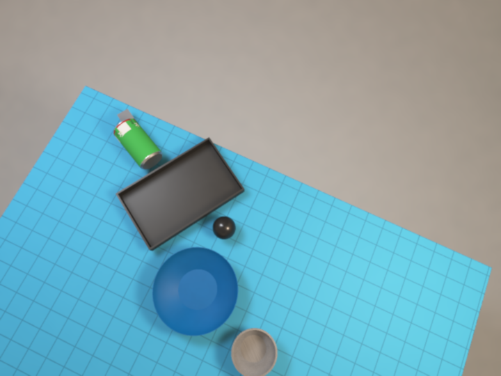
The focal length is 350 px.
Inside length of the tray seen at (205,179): 26.2 cm
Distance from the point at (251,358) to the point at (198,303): 17.3 cm
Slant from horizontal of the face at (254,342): 0 deg
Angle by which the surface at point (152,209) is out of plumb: 90 deg
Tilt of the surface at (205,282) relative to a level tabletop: 0 deg
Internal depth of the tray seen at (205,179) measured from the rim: 2.5 cm
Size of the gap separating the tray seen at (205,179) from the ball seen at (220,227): 2.5 cm
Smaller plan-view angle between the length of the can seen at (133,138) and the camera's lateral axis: 50 deg
